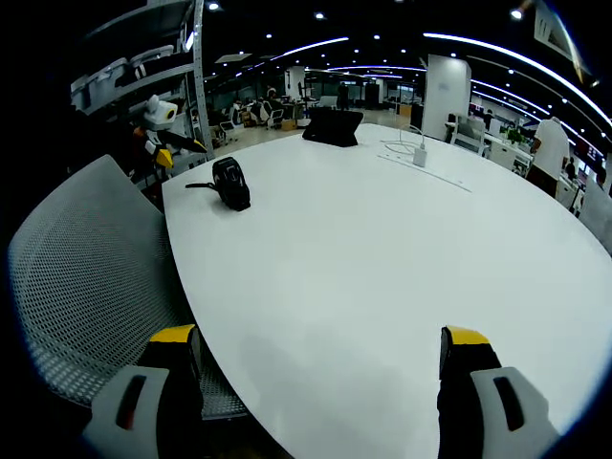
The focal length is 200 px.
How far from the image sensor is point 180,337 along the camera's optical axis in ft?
0.265

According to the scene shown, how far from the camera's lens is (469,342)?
6.8 cm

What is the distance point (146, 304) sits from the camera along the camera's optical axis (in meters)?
0.161

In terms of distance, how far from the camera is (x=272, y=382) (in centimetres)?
14.0

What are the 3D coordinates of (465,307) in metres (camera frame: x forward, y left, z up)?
(0.179, -0.177, -0.084)

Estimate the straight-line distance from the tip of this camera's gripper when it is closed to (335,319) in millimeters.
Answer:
69

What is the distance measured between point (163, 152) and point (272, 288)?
1.100ft

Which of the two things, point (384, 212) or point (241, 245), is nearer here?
point (241, 245)

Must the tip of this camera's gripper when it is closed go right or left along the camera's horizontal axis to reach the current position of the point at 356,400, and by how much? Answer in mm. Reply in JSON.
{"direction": "right", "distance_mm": 31}

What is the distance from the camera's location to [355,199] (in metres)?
0.364

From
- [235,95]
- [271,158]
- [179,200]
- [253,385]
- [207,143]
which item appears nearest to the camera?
[253,385]

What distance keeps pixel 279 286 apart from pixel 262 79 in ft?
23.417

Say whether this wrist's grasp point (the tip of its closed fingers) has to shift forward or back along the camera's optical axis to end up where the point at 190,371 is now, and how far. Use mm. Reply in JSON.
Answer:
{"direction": "back", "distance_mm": 62}

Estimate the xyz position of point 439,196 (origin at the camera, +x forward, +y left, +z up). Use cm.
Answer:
(37.8, -27.4, 8.5)

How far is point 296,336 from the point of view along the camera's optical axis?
0.176 m

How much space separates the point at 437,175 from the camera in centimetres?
47.1

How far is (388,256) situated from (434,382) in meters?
0.167

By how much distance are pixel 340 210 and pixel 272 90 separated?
21.777 feet

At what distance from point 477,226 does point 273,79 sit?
7113 millimetres

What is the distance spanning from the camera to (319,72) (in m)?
4.922

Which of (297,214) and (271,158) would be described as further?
(271,158)

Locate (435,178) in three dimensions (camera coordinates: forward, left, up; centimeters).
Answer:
(45.5, -32.2, 15.2)

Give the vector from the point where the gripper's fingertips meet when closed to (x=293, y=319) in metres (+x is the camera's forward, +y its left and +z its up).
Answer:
(0.065, 0.025, -0.022)

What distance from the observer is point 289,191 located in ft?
1.303

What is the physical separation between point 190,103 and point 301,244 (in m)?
1.627

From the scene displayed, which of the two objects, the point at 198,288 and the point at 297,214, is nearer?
the point at 198,288

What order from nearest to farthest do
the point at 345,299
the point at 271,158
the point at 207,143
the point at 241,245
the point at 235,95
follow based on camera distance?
1. the point at 345,299
2. the point at 241,245
3. the point at 271,158
4. the point at 207,143
5. the point at 235,95
